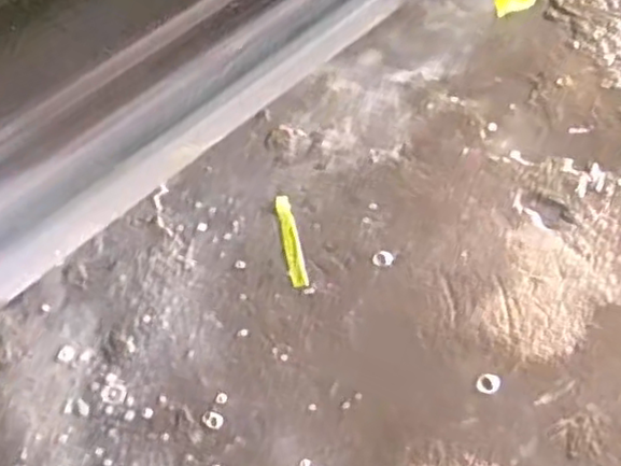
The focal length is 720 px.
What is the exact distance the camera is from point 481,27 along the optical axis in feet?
3.329

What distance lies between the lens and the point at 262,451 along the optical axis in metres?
0.655

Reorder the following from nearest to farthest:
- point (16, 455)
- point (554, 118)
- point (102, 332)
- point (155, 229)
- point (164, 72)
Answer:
1. point (164, 72)
2. point (16, 455)
3. point (102, 332)
4. point (155, 229)
5. point (554, 118)

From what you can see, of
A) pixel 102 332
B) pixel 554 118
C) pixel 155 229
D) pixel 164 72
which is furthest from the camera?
pixel 554 118

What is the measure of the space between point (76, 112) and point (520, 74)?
0.707m

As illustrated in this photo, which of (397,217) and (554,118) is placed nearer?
(397,217)

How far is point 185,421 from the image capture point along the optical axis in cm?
66.8

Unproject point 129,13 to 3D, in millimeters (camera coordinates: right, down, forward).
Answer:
(-120, -145, 477)

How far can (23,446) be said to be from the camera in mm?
649

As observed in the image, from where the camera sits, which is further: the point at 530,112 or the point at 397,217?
the point at 530,112

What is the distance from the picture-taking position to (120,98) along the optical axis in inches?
16.42

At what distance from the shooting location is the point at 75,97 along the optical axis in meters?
0.402

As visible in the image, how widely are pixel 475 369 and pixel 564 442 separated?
0.102 m

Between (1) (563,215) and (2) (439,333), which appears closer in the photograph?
(2) (439,333)

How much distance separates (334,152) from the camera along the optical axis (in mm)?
872

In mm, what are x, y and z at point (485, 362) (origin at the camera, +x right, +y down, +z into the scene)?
(172, 127, 716)

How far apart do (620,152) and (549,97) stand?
11.5 centimetres

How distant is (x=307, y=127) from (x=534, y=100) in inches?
11.69

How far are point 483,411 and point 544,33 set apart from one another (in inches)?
22.43

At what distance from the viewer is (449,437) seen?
673 mm

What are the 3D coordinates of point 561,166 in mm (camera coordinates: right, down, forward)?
(300, -80, 875)

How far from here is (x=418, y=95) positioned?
0.939 m
